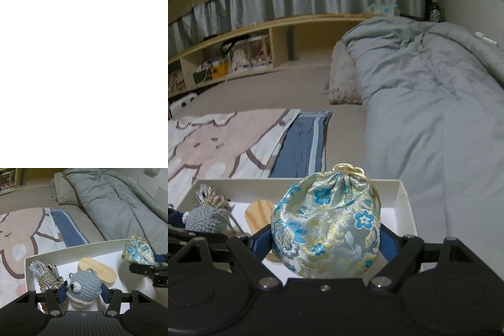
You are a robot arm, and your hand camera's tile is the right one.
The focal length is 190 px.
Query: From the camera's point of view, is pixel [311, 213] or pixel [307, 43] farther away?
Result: pixel [307, 43]
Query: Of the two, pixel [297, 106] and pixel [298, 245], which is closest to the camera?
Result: pixel [298, 245]
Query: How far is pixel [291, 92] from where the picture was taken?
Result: 69.5 cm
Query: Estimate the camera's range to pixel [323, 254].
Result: 10.4 cm
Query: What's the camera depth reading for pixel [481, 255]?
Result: 10.9 cm
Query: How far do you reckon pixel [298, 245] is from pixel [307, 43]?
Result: 127.9 cm
